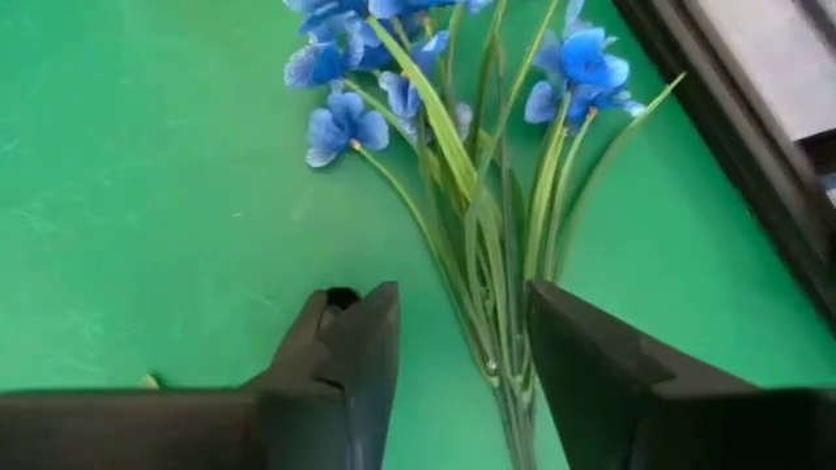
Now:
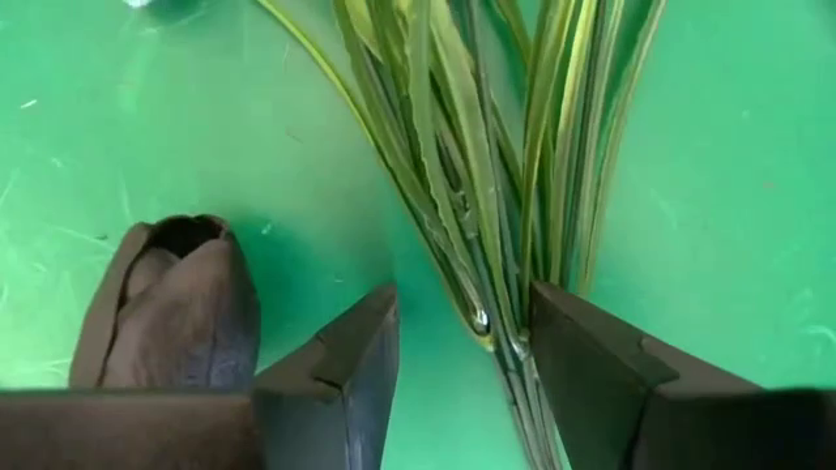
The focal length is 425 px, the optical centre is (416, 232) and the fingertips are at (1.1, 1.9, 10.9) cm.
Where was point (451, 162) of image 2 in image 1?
[481, 270]
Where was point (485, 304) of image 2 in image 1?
[495, 356]
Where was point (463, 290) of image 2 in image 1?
[481, 346]
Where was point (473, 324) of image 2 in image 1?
[486, 368]
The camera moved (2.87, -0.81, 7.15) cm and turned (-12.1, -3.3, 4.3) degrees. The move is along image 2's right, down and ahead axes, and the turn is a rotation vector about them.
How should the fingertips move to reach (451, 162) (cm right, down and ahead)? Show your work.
Same point in image 1: (481, 270)
Lens distortion: small
Corrected for the turn = (481, 270) rotated by (12.1, 3.3, -4.3) degrees = (506, 174)
Disparity in x = 506 - 451 = 55 px
Pixels from centre = 506 - 416 = 90 px
Depth = (focal length * move right - pixels from centre * move ahead) / disparity = (425 * 2.87 - 90 * 7.15) / 55 = (1219.75 - 643.5) / 55 = 576.25 / 55 = 10.5 cm
Right of the camera = (x - centre x) * depth / focal length = (451 - 416) * 10.5 / 425 = 0.9 cm
Down from the camera = (y - centre y) * depth / focal length = (162 - 232) * 10.5 / 425 = -1.7 cm
Offset = (right, down, depth) - fingertips = (0.9, -1.7, 10.5) - (1.1, 1.9, 10.9) = (-0.2, -3.6, -0.4) cm
Between the fingers? no
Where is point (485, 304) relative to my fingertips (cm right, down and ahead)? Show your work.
Same point in image 1: (495, 356)
Lens distortion: small
Corrected for the turn = (495, 356) rotated by (12.1, 3.3, -4.3) degrees = (523, 257)
Disparity in y = 257 - 304 = -47 px
Pixels from centre = 257 - 232 = 25 px
Depth = (focal length * move down - pixels from centre * move ahead) / disparity = (425 * (-0.81) - 25 * 7.15) / (-47) = (-344.25 - 178.75) / (-47) = -523 / (-47) = 11.1 cm
Right of the camera = (x - centre x) * depth / focal length = (485 - 416) * 11.1 / 425 = 1.8 cm
Down from the camera = (y - centre y) * depth / focal length = (304 - 232) * 11.1 / 425 = 1.9 cm
Offset = (right, down, depth) - fingertips = (1.8, 1.9, 11.1) - (1.1, 1.9, 10.9) = (0.7, 0.0, 0.2) cm
Between the fingers? yes
